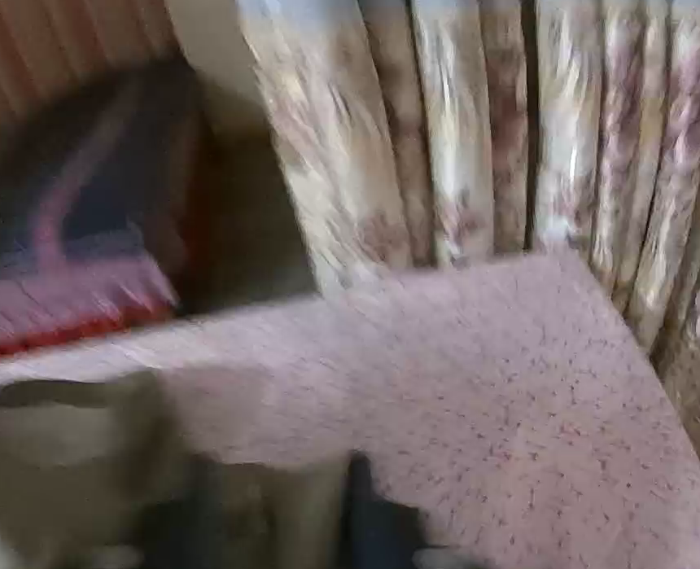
(1) Is the gap between the camera and the pink-and-blue bed @ (45, 255) smaller than 95 inches? Return JSON.
Solution: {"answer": true}
(2) How do the spot at pixel (487, 145) and the spot at pixel (102, 229) compare, which is closer to the camera? Return JSON.
Solution: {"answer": "spot at pixel (487, 145)"}
(3) Can you tell if the spot at pixel (145, 63) is closer to the camera than the spot at pixel (654, 159)? Return JSON.
Solution: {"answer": false}
(4) Q: distance between the spot at pixel (487, 145) and the pink-and-blue bed @ (45, 255) in inches? Return JSON.
Solution: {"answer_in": 45.8}
